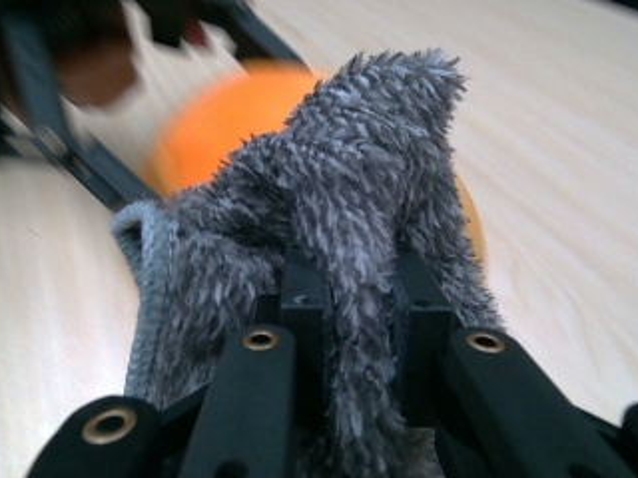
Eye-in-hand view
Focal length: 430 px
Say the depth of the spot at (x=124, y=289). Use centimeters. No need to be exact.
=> 21
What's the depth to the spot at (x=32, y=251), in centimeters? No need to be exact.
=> 23
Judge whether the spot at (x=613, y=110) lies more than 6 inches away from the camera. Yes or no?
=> yes
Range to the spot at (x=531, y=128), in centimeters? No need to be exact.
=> 31
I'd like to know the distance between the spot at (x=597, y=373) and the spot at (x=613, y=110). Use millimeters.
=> 229
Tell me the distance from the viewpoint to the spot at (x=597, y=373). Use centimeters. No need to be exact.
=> 19
